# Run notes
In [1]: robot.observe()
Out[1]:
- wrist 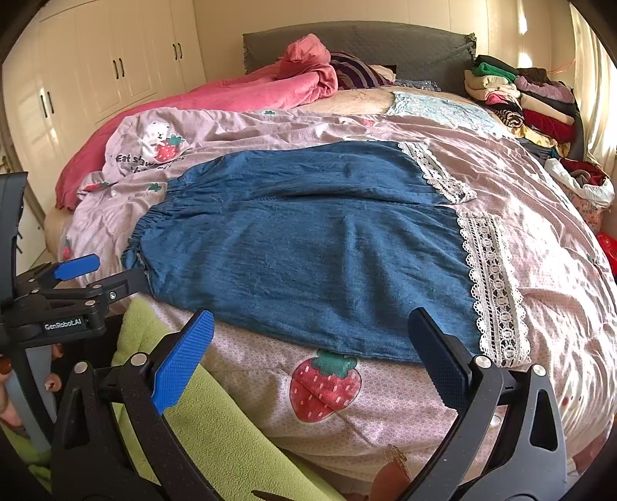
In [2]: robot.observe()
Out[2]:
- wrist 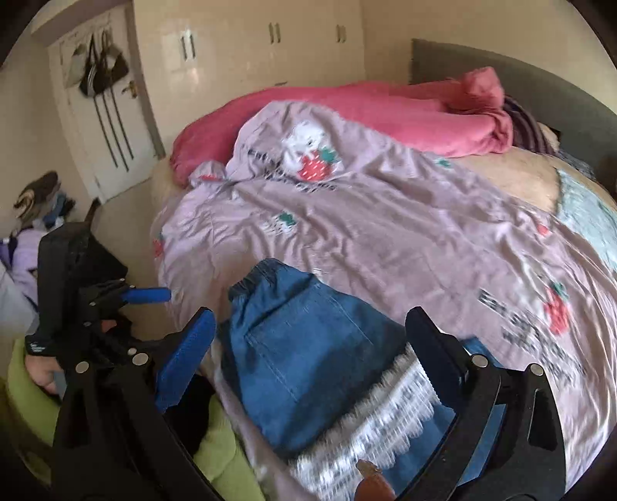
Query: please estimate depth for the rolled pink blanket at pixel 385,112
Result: around 623 mm
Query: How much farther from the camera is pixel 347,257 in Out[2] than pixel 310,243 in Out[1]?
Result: 97 mm
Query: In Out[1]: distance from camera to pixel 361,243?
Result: around 242 mm
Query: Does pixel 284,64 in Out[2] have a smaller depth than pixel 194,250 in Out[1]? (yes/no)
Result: no
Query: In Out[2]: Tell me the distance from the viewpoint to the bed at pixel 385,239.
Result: around 358 mm
